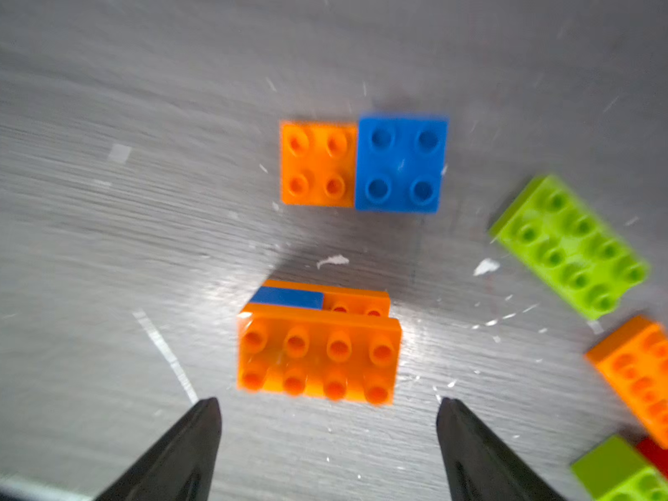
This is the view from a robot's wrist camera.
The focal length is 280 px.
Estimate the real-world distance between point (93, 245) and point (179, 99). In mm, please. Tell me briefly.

The distance is about 82 millimeters.

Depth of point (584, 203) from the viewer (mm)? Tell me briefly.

Approximately 126 millimeters.

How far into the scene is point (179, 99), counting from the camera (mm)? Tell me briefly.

126 millimeters from the camera.

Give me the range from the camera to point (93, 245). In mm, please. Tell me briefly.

Around 144 millimeters.

